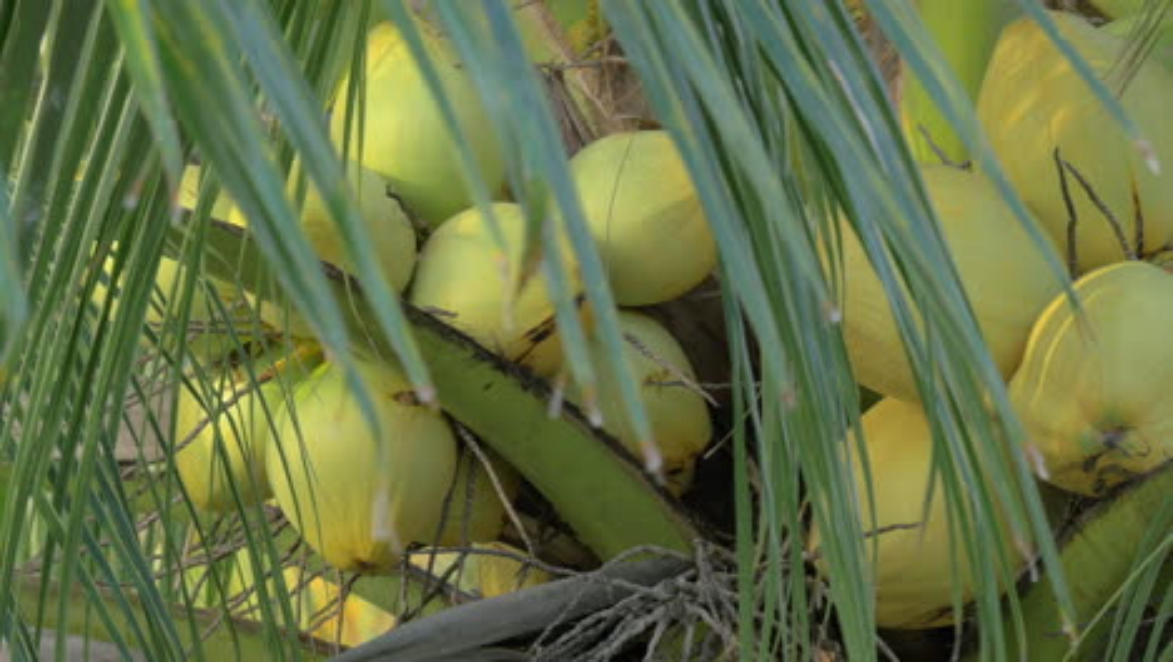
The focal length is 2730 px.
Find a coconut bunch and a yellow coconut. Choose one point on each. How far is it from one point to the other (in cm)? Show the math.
Coconut bunch: pixel (477, 289), depth ≈ 277.2 cm
Yellow coconut: pixel (983, 279), depth ≈ 270.1 cm
Gap in the image plane ≈ 50.4 cm
Depth gap = 277.2 − 270.1 = 7.1 cm
Distance = √(gap in the image plane² + depth gap²) = √(50.4² + 7.1²) = 50.9 cm
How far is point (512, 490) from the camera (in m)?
2.885
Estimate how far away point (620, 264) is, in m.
2.809
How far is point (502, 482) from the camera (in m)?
2.867
